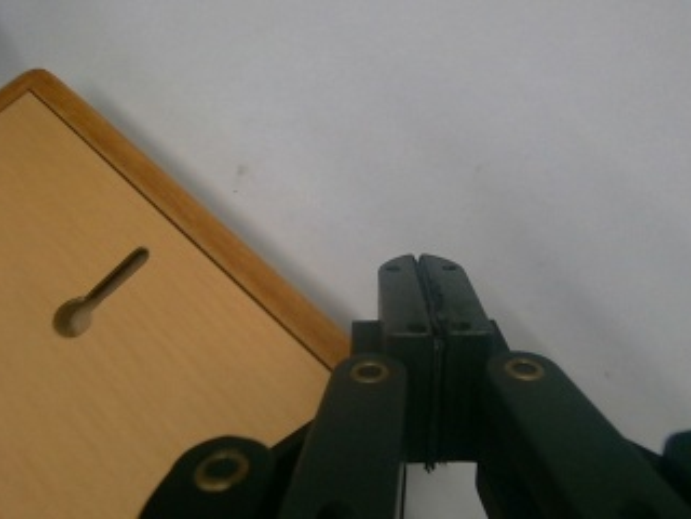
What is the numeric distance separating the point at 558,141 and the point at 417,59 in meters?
0.058

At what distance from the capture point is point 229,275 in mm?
135

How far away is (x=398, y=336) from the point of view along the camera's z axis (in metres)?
0.078

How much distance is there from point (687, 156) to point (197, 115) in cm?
16.6

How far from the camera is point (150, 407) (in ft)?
0.413

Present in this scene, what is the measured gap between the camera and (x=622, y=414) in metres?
0.120

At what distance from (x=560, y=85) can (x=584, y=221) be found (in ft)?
0.170

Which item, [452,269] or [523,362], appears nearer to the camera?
[523,362]

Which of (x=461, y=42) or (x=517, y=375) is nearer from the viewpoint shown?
(x=517, y=375)

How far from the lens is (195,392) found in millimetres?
125

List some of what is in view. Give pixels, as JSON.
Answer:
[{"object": "tray", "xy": [59, 357]}]

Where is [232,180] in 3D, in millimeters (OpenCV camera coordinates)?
(-38, -26, 160)

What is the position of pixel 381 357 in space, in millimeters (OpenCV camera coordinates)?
(6, 16, 76)

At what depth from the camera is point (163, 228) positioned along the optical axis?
0.143 metres

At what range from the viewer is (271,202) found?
0.156 meters

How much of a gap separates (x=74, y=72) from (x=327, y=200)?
116 mm

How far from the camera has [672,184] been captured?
0.461ft

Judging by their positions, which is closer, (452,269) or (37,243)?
(452,269)
